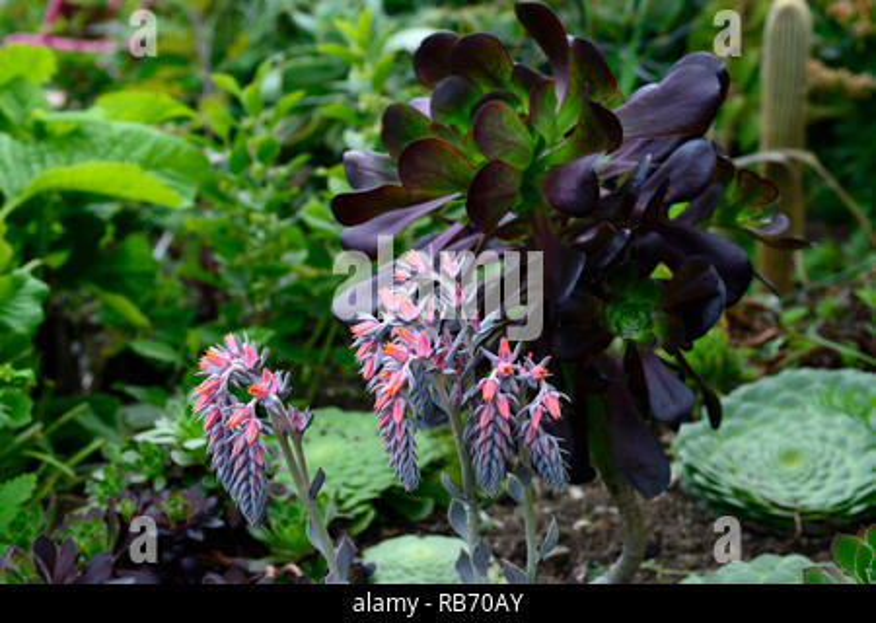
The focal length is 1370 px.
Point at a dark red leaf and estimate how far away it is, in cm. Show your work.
Pixel: (674, 104)
Edge pixels: (623, 125), (721, 84)
Span in the image = sqrt((721 - 623)**2 + (125 - 84)**2) = 106 px
Real span ~ 8.3 cm
Distance from the camera = focal length * real span / span in the image = 1370 * 8.3 / 106 = 107.3 cm
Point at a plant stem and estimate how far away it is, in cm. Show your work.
Pixel: (462, 468)
Edge pixels: (440, 374), (483, 579)
Span in the image = sqrt((483 - 440)**2 + (579 - 374)**2) = 209 px
Real span ~ 15.3 cm
Distance from the camera = focal length * real span / span in the image = 1370 * 15.3 / 209 = 100.3 cm
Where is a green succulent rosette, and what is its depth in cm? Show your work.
Pixel: (756, 571)
Edge pixels: (680, 583), (812, 563)
Span in the image = sqrt((812 - 680)**2 + (583 - 563)**2) = 134 px
Real span ~ 11.5 cm
Distance from the camera = focal length * real span / span in the image = 1370 * 11.5 / 134 = 117.6 cm
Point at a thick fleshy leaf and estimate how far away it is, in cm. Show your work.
Pixel: (635, 444)
Edge pixels: (612, 384), (655, 495)
Span in the image = sqrt((655 - 612)**2 + (495 - 384)**2) = 119 px
Real span ~ 9.8 cm
Distance from the camera = focal length * real span / span in the image = 1370 * 9.8 / 119 = 112.8 cm
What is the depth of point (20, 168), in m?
1.595
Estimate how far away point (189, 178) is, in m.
1.644
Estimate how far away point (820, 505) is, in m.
1.316
